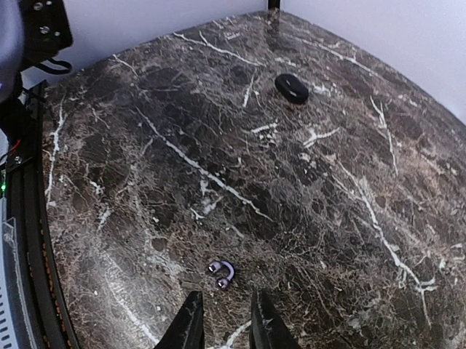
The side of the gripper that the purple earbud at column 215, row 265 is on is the left.
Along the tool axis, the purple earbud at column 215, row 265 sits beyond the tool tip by 11 cm.
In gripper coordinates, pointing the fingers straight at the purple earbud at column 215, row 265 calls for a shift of 1 cm to the left and 9 cm down.
